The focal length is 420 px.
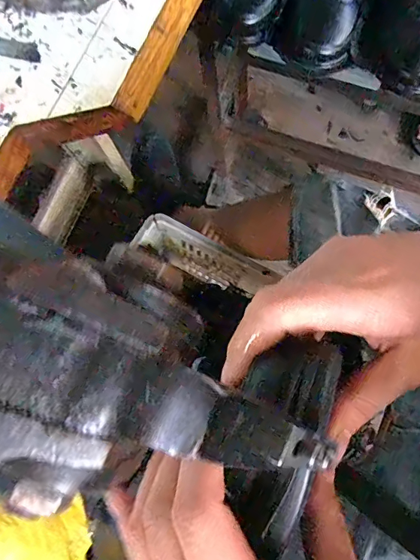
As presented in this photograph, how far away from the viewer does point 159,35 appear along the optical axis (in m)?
0.424

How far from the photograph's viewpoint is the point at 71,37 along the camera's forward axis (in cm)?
42.1

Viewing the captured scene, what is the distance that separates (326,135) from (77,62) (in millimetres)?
975

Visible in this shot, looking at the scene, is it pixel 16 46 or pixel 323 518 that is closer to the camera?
pixel 323 518

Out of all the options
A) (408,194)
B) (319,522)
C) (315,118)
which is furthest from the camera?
(315,118)

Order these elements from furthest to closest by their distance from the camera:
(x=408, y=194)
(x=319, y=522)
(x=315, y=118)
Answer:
(x=315, y=118)
(x=408, y=194)
(x=319, y=522)

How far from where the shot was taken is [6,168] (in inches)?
16.05

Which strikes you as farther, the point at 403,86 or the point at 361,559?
the point at 403,86

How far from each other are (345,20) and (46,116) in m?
0.424

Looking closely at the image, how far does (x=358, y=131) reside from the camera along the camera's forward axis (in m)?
1.204

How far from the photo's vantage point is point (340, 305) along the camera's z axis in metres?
0.176

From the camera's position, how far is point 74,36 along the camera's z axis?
1.380ft

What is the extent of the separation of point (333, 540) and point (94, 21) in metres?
0.462

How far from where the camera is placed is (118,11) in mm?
424

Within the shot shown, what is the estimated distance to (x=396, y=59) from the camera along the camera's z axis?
0.561 metres

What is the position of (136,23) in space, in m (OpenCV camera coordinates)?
(-0.065, -0.236, 0.419)

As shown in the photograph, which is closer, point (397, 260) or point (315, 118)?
point (397, 260)

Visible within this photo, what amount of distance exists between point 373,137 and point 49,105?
1040 millimetres

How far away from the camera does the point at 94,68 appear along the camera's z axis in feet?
1.347

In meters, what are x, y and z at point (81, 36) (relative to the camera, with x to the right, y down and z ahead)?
(-0.116, -0.223, 0.421)

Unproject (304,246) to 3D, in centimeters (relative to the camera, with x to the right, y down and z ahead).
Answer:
(14.7, -4.8, 63.2)

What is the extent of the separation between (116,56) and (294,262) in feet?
1.256

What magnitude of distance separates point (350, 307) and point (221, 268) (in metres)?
0.712
